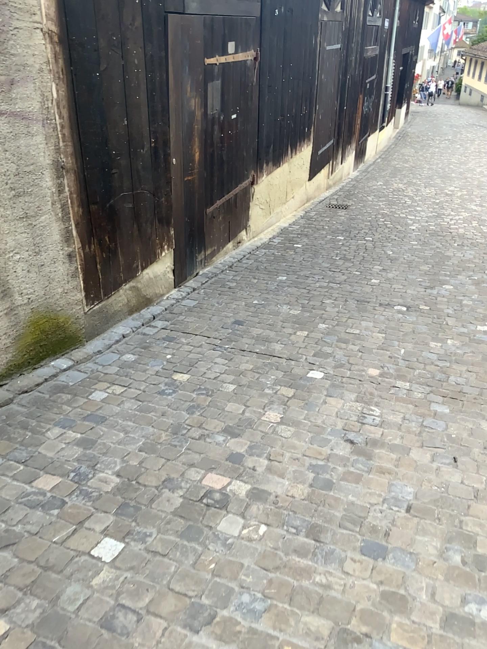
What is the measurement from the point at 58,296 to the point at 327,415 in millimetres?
1711

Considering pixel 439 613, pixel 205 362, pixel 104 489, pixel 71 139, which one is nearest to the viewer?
pixel 439 613

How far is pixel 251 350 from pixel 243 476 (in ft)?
4.54

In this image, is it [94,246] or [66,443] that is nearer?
[66,443]

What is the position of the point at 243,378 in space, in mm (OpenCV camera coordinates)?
(6, 364, 3262)

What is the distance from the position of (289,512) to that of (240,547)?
0.91ft

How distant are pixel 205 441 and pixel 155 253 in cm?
215

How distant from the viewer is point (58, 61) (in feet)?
9.41

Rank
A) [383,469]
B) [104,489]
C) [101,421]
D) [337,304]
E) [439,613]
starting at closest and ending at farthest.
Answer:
[439,613], [104,489], [383,469], [101,421], [337,304]

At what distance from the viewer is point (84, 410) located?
284 cm

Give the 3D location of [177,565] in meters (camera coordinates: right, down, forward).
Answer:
(-0.22, 0.85, 1.86)

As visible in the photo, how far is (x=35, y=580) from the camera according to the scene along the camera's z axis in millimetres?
1781

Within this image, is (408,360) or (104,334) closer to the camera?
(408,360)

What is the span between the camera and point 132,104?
3.60 m

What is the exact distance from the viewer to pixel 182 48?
4.02 m

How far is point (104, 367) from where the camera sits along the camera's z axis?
10.9ft

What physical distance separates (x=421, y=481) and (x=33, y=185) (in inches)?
95.2

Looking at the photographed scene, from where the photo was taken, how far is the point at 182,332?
3.92m

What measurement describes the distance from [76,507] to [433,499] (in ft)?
4.73

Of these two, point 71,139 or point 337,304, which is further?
point 337,304

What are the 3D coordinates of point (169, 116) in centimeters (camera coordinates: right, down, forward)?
(-56, -155, 417)

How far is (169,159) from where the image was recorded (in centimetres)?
429

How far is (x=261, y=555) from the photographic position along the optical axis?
75.6 inches
